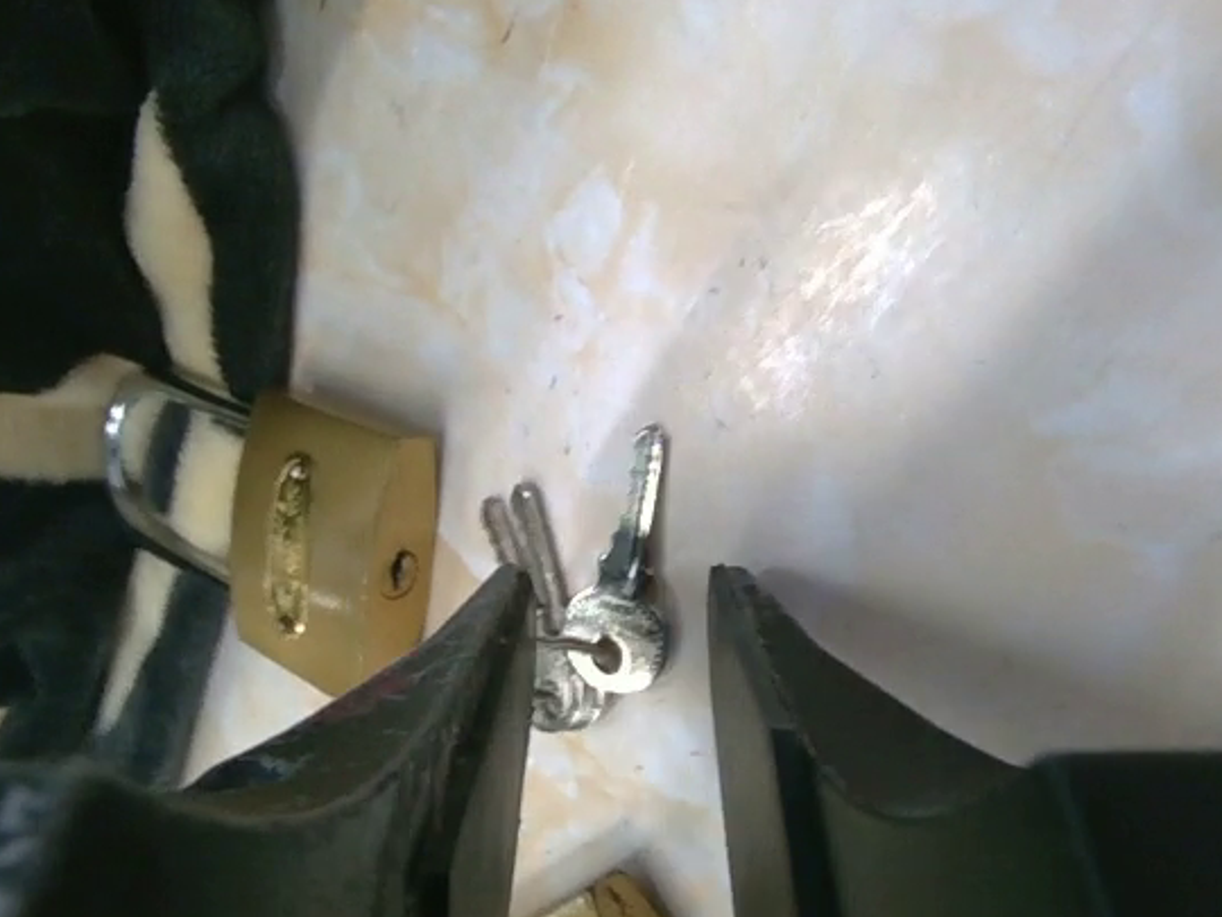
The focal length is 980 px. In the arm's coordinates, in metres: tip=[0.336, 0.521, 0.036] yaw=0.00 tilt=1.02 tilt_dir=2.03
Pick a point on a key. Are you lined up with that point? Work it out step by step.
Key: at (616, 621)
Going straight down, the gripper lands at: (667, 574)
Gap right in the picture ≈ -0.007 m
Gap up in the picture ≈ -0.007 m
Picture right, in the arm's axes = (cos(yaw), sin(yaw)) = (cos(0.00), sin(0.00)) = (1.000, 0.000)
Picture up, in the arm's axes = (-sin(yaw), cos(yaw)) = (0.000, 1.000)
Move = gap right * picture right + gap up * picture up = -0.007 * (1.000, 0.000) + (-0.007) * (0.000, 1.000) = (-0.007, -0.007) m
New position = tip + move = (0.336, 0.521) + (-0.007, -0.007) = (0.329, 0.514) m
Length of the move = sqrt((-0.007)^2 + (-0.007)^2) = 0.010 m
Lined up (within 0.02 m)? 0.010 < 0.02, so yes
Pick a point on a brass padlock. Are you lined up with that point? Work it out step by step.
Brass padlock: at (324, 569)
Going straight down, the gripper lands at: (667, 574)
Gap right in the picture ≈ -0.070 m
Gap up in the picture ≈ -0.003 m
Picture right, in the arm's axes = (cos(yaw), sin(yaw)) = (cos(0.00), sin(0.00)) = (1.000, 0.000)
Picture up, in the arm's axes = (-sin(yaw), cos(yaw)) = (0.000, 1.000)
Move = gap right * picture right + gap up * picture up = -0.070 * (1.000, 0.000) + (-0.003) * (0.000, 1.000) = (-0.070, -0.003) m
New position = tip + move = (0.336, 0.521) + (-0.070, -0.003) = (0.266, 0.518) m
Length of the move = sqrt((-0.070)^2 + (-0.003)^2) = 0.070 m
Lined up (within 0.02 m)? 0.070 >= 0.02, so no
